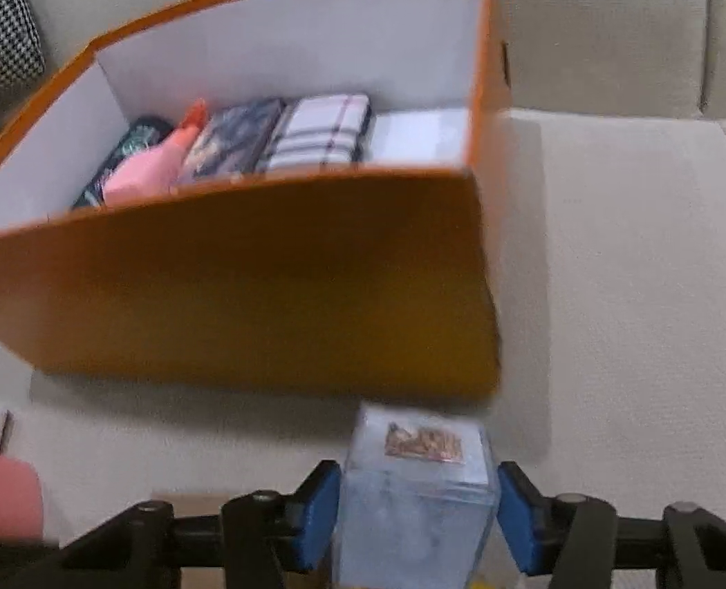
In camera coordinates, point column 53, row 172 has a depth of 30.2cm.
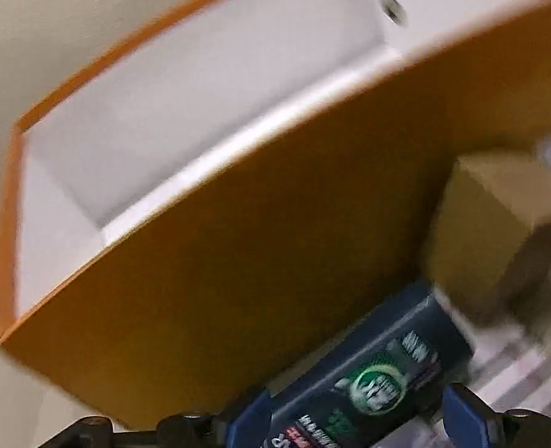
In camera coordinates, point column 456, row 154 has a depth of 18.7cm.
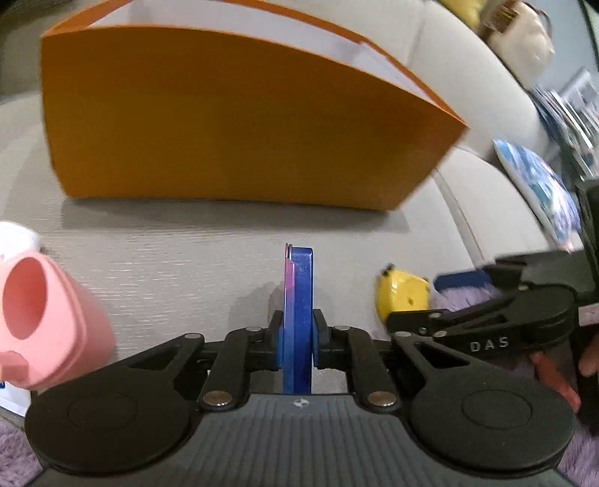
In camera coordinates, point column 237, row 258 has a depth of 18.2cm.
